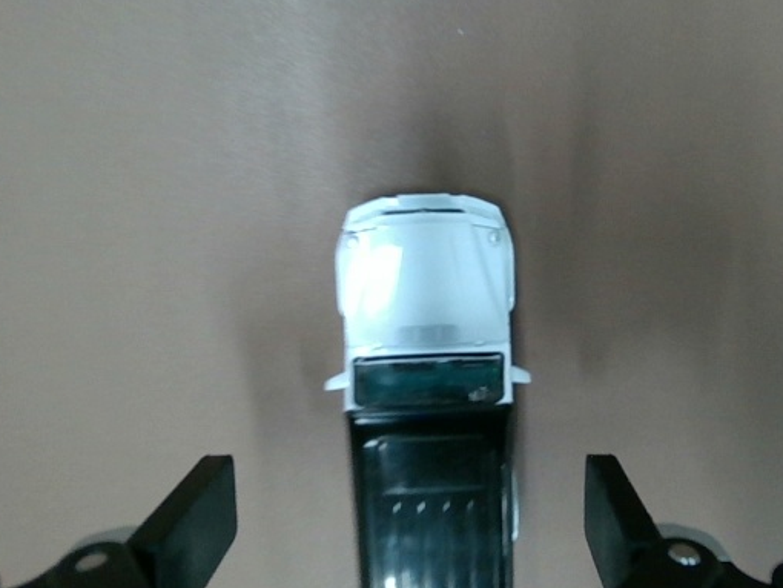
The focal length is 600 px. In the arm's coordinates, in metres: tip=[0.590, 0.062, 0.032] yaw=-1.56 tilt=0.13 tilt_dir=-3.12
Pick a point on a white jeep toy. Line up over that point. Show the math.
White jeep toy: pixel (424, 327)
Where the gripper would land: (411, 468)
Gap right in the picture ≈ 0.004 m
Gap up in the picture ≈ 0.039 m
Picture right, in the arm's axes = (cos(yaw), sin(yaw)) = (cos(-1.56), sin(-1.56)) = (0.011, -1.000)
Picture up, in the arm's axes = (-sin(yaw), cos(yaw)) = (1.000, 0.011)
Move = gap right * picture right + gap up * picture up = 0.004 * (0.011, -1.000) + 0.039 * (1.000, 0.011) = (0.039, -0.004) m
Goal = tip + move = (0.590, 0.062) + (0.039, -0.004) = (0.629, 0.058) m
Length of the move = sqrt(0.039^2 + (-0.004)^2) = 0.039 m
Already lined up (within 0.02 m)? 0.039 >= 0.02, so no
